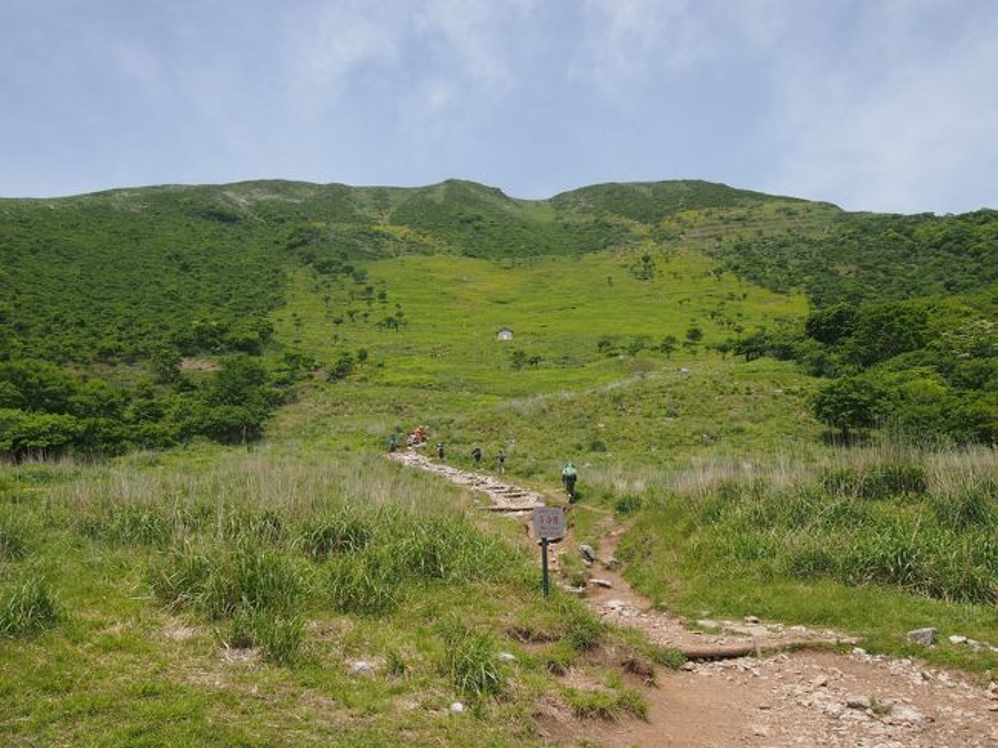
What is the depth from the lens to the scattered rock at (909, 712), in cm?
730.9
